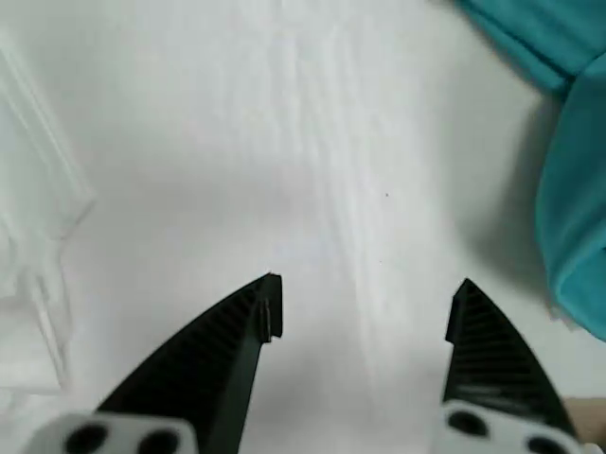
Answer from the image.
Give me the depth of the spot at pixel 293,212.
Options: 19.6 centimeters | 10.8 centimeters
19.6 centimeters
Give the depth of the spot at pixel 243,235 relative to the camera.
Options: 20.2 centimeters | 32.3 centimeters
20.2 centimeters
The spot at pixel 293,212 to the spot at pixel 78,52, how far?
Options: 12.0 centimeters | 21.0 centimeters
12.0 centimeters
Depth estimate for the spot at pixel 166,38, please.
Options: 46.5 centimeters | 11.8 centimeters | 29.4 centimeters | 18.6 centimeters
18.6 centimeters
